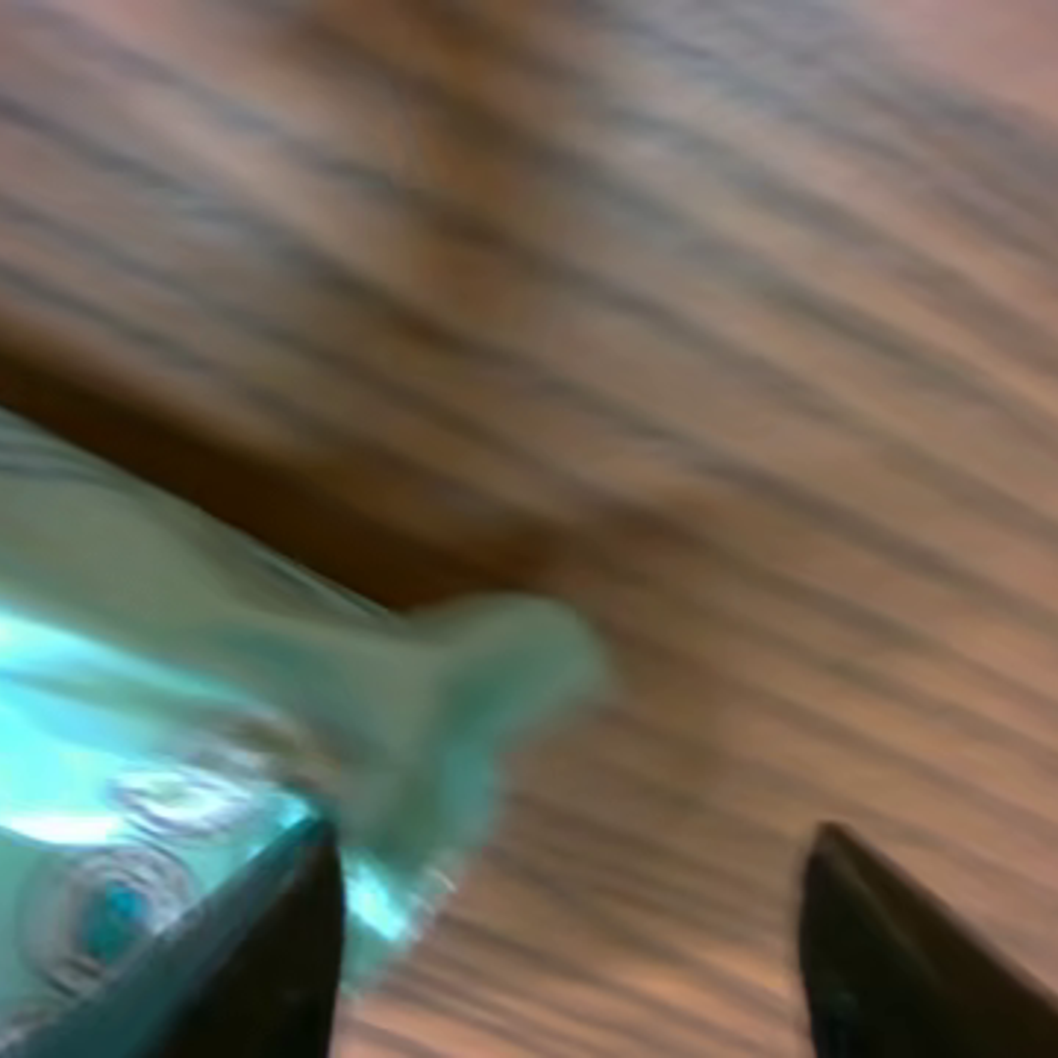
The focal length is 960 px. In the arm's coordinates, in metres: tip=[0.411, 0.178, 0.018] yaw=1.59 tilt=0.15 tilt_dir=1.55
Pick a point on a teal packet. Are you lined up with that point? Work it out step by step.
Teal packet: at (4, 695)
Spot straight below the gripper: (540, 744)
Error right in the picture ~ -0.055 m
Error up in the picture ~ 0.016 m
Picture right, in the arm's axes = (cos(yaw), sin(yaw)) = (cos(1.59), sin(1.59)) = (-0.019, 1.000)
Picture up, in the arm's axes = (-sin(yaw), cos(yaw)) = (-1.000, -0.019)
Move = error right * picture right + error up * picture up = -0.055 * (-0.019, 1.000) + 0.016 * (-1.000, -0.019) = (-0.015, -0.055) m
Goal = tip + move = (0.411, 0.178) + (-0.015, -0.055) = (0.396, 0.123) m
Distance to move = sqrt((-0.015)**2 + (-0.055)**2) = 0.057 m
Lined up (within 0.02 m)? 0.057 >= 0.02, so no
